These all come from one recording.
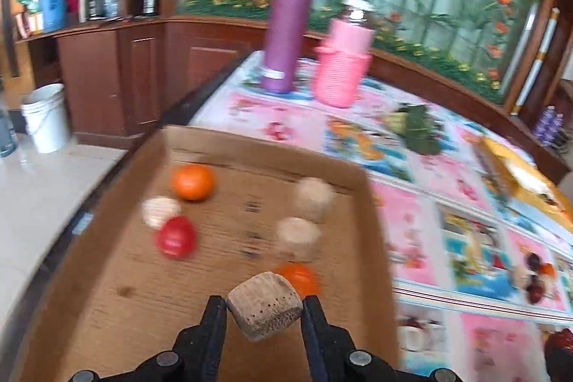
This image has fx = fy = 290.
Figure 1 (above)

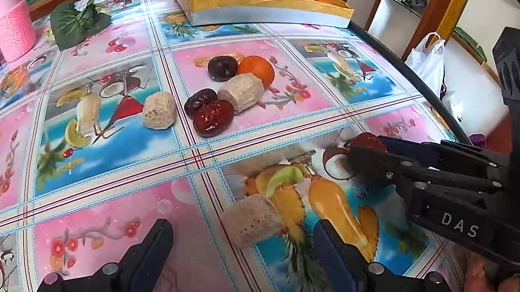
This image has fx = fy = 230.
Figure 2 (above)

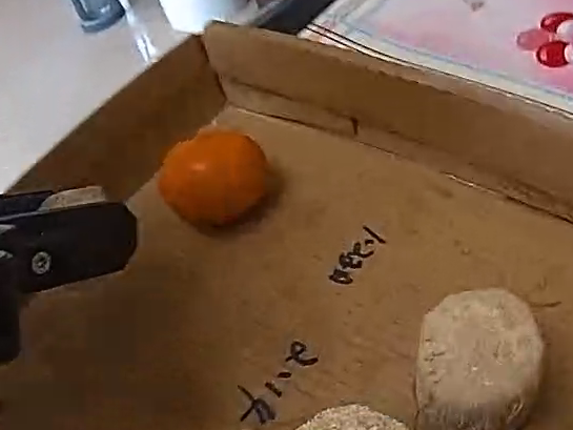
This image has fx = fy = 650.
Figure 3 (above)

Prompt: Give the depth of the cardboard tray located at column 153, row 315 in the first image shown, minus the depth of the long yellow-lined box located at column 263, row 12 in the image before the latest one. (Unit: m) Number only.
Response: -0.097

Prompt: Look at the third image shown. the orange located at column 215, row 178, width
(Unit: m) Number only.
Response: 0.035

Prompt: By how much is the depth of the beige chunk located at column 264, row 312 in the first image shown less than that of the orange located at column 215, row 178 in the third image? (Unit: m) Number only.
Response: 0.089

